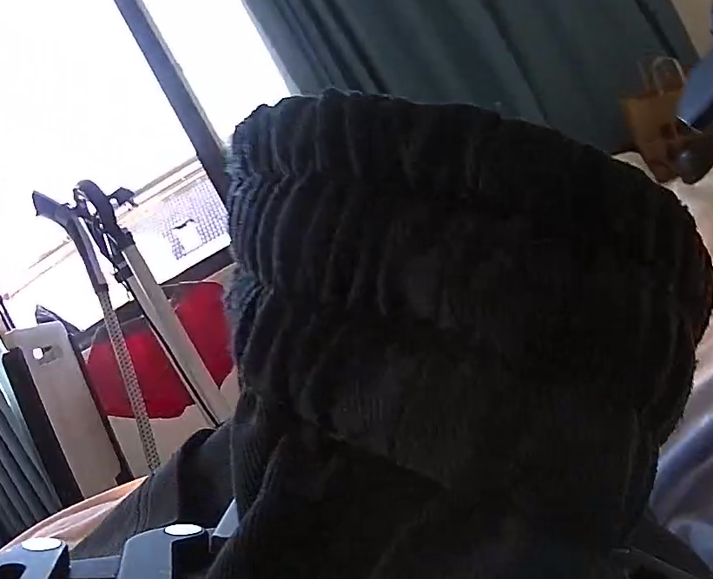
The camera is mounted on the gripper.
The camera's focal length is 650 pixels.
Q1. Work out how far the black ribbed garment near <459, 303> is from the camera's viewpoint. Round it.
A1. about 0.08 m

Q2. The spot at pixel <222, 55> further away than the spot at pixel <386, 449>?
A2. yes

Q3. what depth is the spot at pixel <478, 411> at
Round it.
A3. about 0.08 m

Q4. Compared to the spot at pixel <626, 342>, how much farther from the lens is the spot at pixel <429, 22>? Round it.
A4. about 1.64 m

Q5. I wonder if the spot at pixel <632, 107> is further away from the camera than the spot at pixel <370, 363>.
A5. yes

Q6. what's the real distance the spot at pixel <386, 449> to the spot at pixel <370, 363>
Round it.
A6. about 0.01 m

